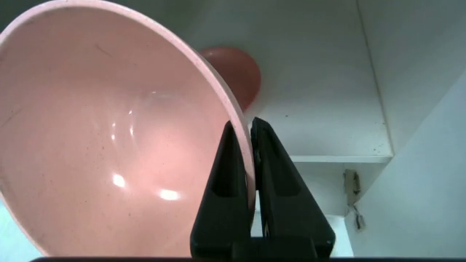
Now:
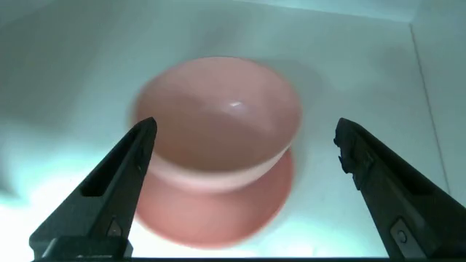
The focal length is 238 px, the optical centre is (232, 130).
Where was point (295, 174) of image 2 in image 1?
[266, 82]
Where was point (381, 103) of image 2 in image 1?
[316, 17]
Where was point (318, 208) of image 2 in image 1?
[284, 96]
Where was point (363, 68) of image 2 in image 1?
out of view
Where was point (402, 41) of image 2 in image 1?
out of view
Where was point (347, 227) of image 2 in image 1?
[303, 100]
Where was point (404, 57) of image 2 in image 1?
out of view
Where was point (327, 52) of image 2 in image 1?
out of view
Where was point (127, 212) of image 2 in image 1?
on the gripper
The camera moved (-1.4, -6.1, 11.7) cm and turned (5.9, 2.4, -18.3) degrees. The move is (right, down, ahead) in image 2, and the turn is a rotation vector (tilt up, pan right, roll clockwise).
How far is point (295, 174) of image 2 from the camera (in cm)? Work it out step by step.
In image 1: (266, 82)
Lens distortion: small
Without the rotation = (266, 82) rotated by (-5.9, -2.4, 18.3) degrees = (265, 118)
Parallax in y = 118 - 174 = -56 px
Pixels from centre = 118 - 130 = -12 px
Depth = (focal length · move down - pixels from centre · move ahead) / parallax = (238 · (-6.1) - (-12) · 11.7) / (-56) = (-1451.8 - (-140.4)) / (-56) = -1311.4 / (-56) = 23.4 cm
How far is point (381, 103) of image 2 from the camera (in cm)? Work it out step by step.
In image 1: (316, 17)
Lens distortion: small
Without the rotation = (316, 17) rotated by (-5.9, -2.4, 18.3) degrees = (328, 75)
Parallax in x = 328 - 381 = -53 px
Pixels from centre = 328 - 232 = 96 px
Depth = (focal length · move right - pixels from centre · move ahead) / parallax = (238 · (-1.4) - 96 · 11.7) / (-53) = (-333.2 - 1123.2) / (-53) = -1456.4 / (-53) = 27.5 cm
